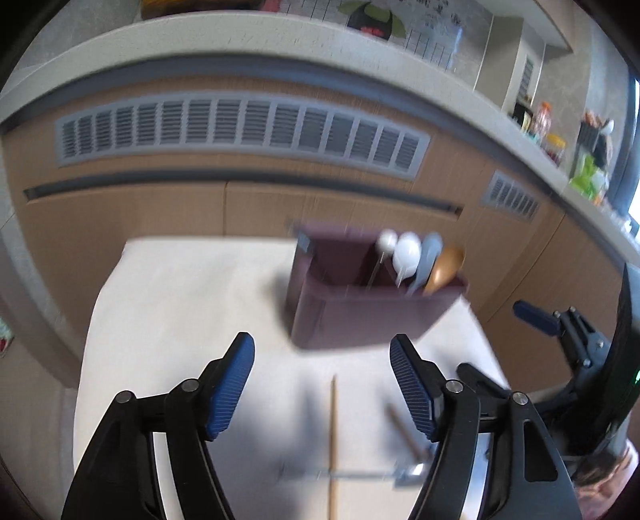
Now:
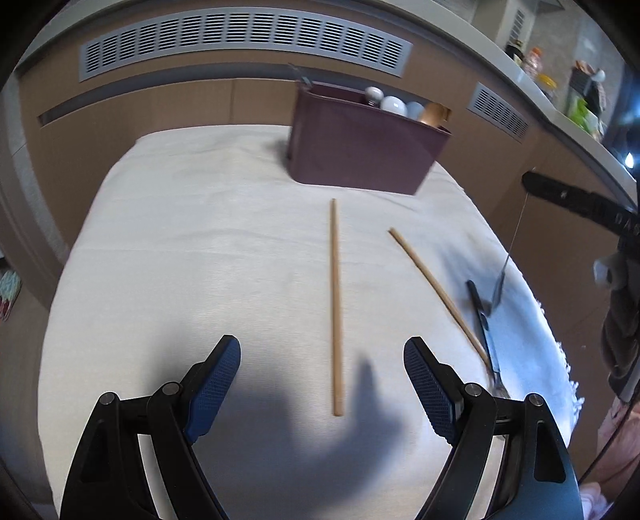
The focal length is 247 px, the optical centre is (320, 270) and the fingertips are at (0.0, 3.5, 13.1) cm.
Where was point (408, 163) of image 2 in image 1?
[418, 316]
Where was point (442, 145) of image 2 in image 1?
[458, 296]
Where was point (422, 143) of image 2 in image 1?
[435, 301]
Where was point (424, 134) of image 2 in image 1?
[439, 295]
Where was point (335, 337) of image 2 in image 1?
[331, 515]
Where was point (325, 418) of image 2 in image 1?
out of view
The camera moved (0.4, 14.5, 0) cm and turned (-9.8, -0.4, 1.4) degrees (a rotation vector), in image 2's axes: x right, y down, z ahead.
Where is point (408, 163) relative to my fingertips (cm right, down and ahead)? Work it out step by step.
Same point in image 1: (418, 316)
Lens distortion: too large to triangulate
Depth ≈ 26.5 cm
Right of the camera ≈ 10.6 cm
Down from the camera ≈ -12.9 cm
Offset = (right, down, depth) - fingertips = (10.6, -12.9, 26.5) - (0.0, 3.5, 13.1) = (10.6, -16.4, 13.4) cm
Between the fingers? no
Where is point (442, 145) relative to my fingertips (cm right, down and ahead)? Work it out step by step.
Same point in image 1: (458, 296)
Lens distortion: too large to triangulate
Depth ≈ 24.7 cm
Right of the camera ≈ 14.9 cm
Down from the camera ≈ -15.4 cm
Offset = (right, down, depth) - fingertips = (14.9, -15.4, 24.7) - (0.0, 3.5, 13.1) = (14.9, -18.9, 11.6) cm
Between the fingers? no
